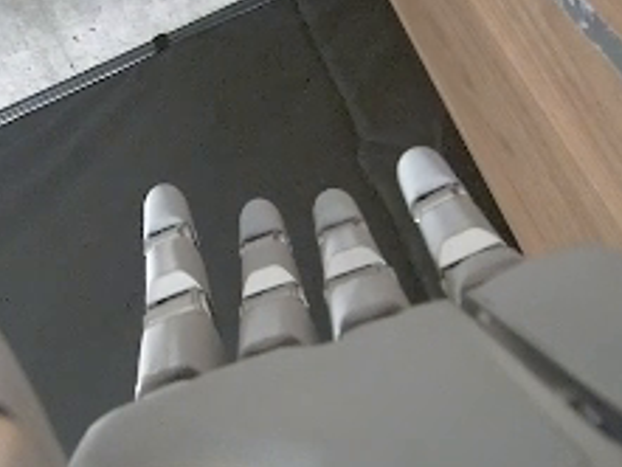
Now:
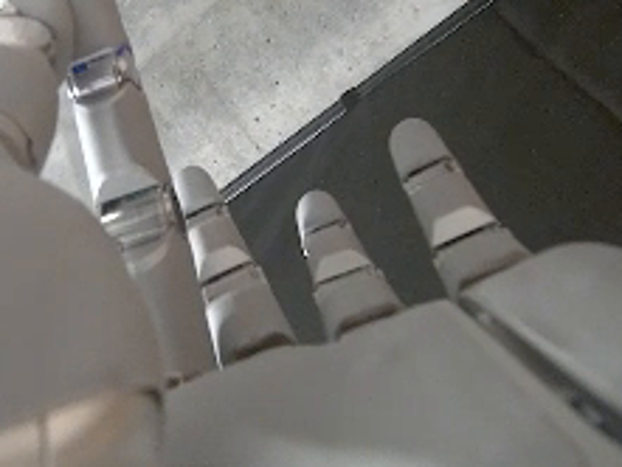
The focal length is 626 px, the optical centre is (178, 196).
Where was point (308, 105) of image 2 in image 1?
[124, 38]
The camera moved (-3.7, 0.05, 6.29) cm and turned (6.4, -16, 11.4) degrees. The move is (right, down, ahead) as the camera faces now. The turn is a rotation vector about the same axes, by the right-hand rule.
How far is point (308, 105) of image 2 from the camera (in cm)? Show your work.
Match in image 1: (124, 38)
Lens distortion: small, but non-square pixels can throw off triangulation
Depth ≈ 102.5 cm
